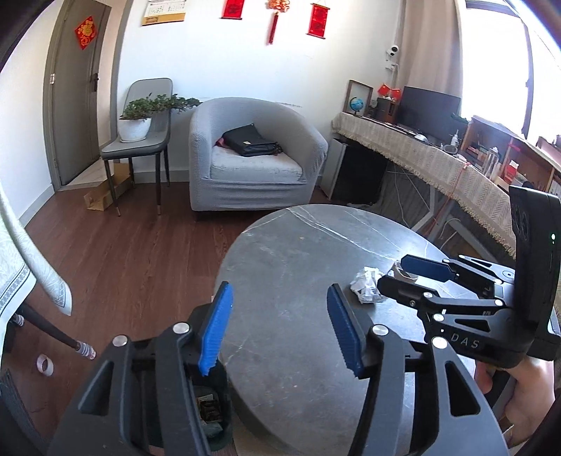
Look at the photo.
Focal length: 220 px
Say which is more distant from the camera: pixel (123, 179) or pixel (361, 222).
pixel (123, 179)
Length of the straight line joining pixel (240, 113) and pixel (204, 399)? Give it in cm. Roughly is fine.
151
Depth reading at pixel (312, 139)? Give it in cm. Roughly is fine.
104
